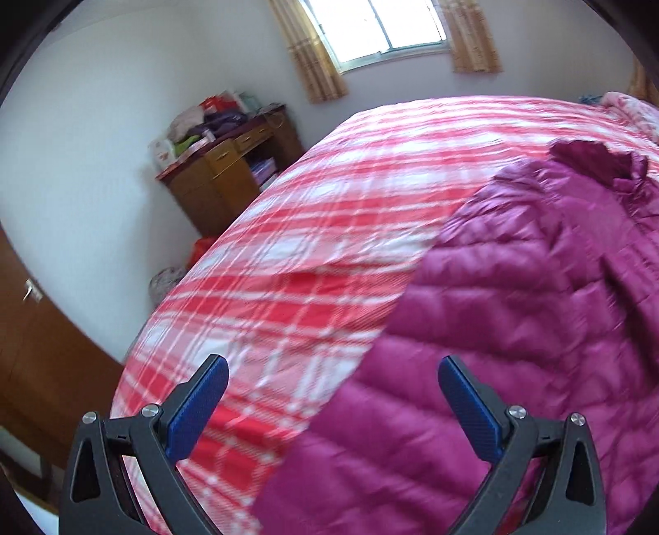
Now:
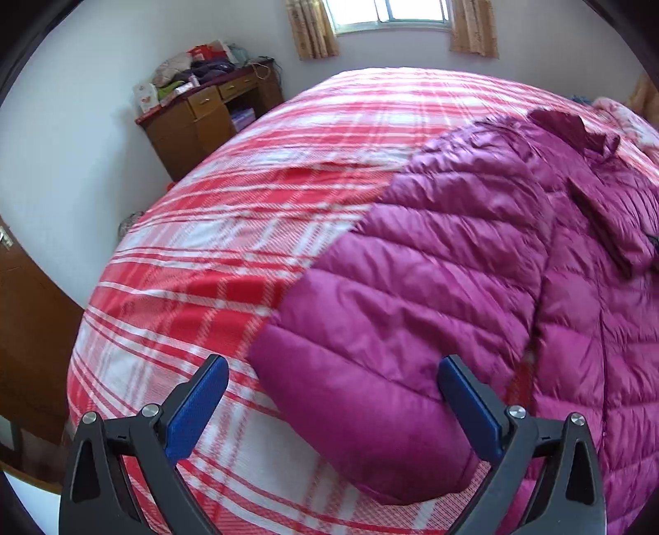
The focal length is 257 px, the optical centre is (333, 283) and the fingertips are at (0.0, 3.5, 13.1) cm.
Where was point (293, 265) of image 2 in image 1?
[295, 413]
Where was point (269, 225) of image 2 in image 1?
[272, 356]
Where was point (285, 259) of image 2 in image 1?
[287, 404]
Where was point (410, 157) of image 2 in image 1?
[425, 248]
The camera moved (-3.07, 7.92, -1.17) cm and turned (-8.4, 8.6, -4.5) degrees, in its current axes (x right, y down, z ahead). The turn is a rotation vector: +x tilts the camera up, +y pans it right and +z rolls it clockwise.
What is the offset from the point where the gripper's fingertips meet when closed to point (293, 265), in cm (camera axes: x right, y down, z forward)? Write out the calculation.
In image 1: (295, 413)
Lens distortion: too large to triangulate
Depth ≈ 18.3 cm
Right of the camera = (x - centre x) · depth / focal length = (293 - 333) · 18.3 / 257 = -2.8 cm
Down from the camera = (y - centre y) · depth / focal length = (265 - 283) · 18.3 / 257 = -1.3 cm
From the fingertips = (right, down, depth) - fingertips = (-2.8, -1.3, 18.3) - (0.0, 3.5, 13.1) = (-2.8, -4.8, 5.2) cm
Between the fingers? no
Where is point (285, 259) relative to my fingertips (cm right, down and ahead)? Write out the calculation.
In image 1: (287, 404)
Lens distortion: too large to triangulate
Depth ≈ 18.9 cm
Right of the camera = (x - centre x) · depth / focal length = (285 - 333) · 18.9 / 257 = -3.5 cm
Down from the camera = (y - centre y) · depth / focal length = (259 - 283) · 18.9 / 257 = -1.8 cm
From the fingertips = (right, down, depth) - fingertips = (-3.5, -1.8, 18.9) - (0.0, 3.5, 13.1) = (-3.5, -5.3, 5.8) cm
Between the fingers? no
